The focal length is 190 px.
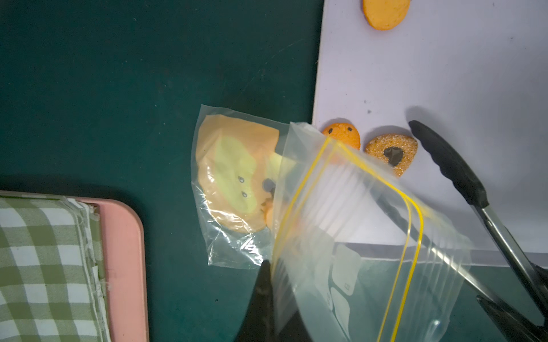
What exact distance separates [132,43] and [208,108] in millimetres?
88

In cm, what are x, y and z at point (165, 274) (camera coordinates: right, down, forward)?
(-12.8, 12.5, 23.3)

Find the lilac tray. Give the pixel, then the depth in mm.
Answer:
[444, 74], 186 mm

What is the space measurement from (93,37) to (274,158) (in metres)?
0.200

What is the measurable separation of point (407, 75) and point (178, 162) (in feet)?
0.800

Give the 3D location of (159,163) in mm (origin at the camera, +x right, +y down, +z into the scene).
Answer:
(-118, -2, 205)

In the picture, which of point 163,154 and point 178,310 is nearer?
point 163,154

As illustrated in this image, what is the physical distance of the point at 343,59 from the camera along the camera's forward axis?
18.3 centimetres

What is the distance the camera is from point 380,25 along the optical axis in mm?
173

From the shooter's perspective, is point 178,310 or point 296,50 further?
point 178,310

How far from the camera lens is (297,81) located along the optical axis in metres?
0.188

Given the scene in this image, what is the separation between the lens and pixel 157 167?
206 mm

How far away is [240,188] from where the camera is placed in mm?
178

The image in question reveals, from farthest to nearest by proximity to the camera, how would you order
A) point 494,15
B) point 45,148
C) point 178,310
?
point 178,310 → point 45,148 → point 494,15

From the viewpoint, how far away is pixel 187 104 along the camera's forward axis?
0.193 metres

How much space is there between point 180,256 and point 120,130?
14.5 cm

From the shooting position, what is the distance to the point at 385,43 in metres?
0.180

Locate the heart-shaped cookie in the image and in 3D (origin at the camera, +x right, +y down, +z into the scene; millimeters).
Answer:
(392, 153), at (122, -10, 193)

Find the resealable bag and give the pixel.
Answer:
[341, 212]

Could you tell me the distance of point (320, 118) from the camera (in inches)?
7.61
